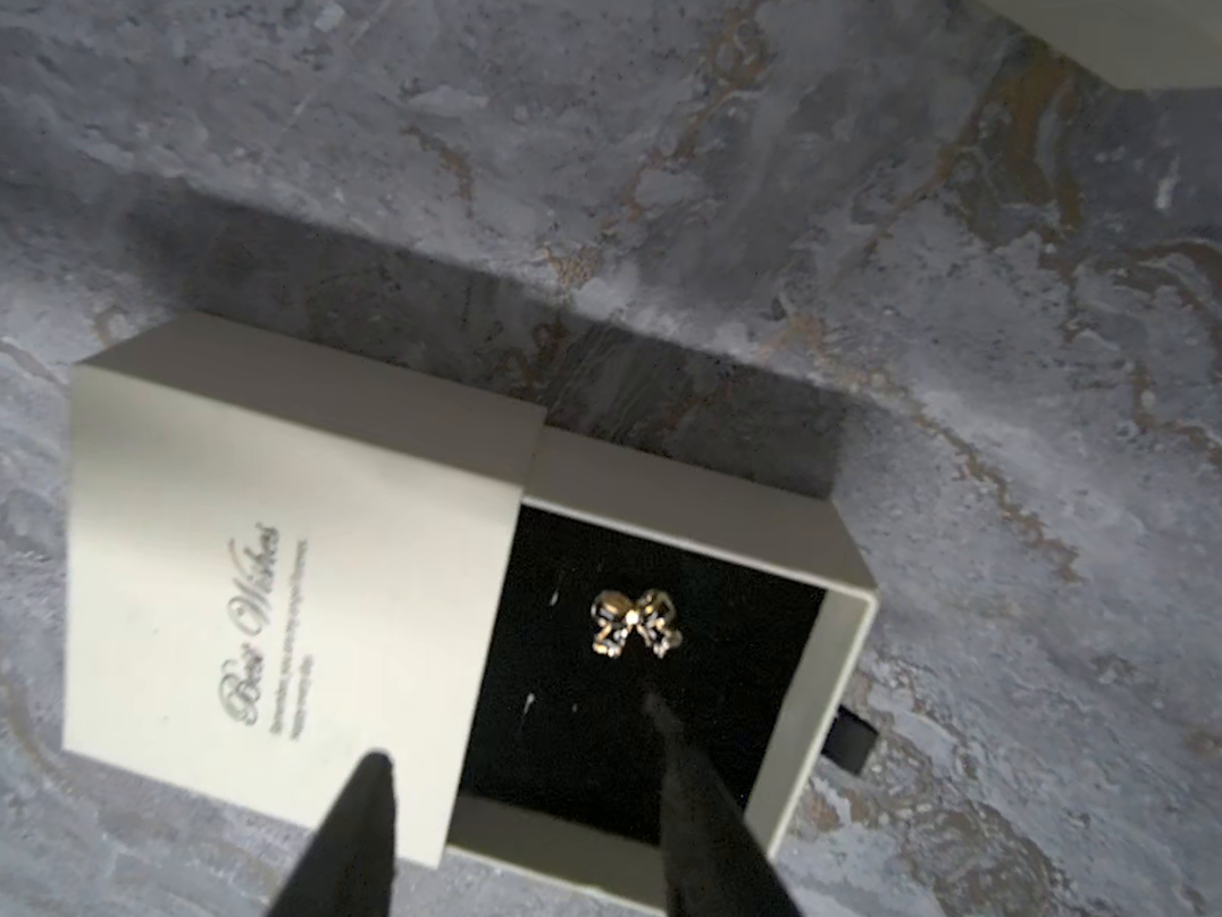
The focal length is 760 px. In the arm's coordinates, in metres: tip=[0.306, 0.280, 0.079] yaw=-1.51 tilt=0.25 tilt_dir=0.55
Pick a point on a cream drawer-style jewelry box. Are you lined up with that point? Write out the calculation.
Cream drawer-style jewelry box: pixel (260, 544)
Where the gripper would land: (573, 586)
Error right in the picture ≈ -0.053 m
Error up in the picture ≈ 0.011 m
Picture right, in the arm's axes = (cos(yaw), sin(yaw)) = (cos(-1.51), sin(-1.51)) = (0.061, -0.998)
Picture up, in the arm's axes = (-sin(yaw), cos(yaw)) = (0.998, 0.061)
Move = error right · picture right + error up · picture up = -0.053 · (0.061, -0.998) + 0.011 · (0.998, 0.061) = (0.008, 0.054) m
New position = tip + move = (0.306, 0.280) + (0.008, 0.054) = (0.314, 0.334) m
Length of the move = √(0.008² + 0.054²) = 0.055 m
Lined up (within 0.02 m)? 0.055 ≥ 0.02, so no
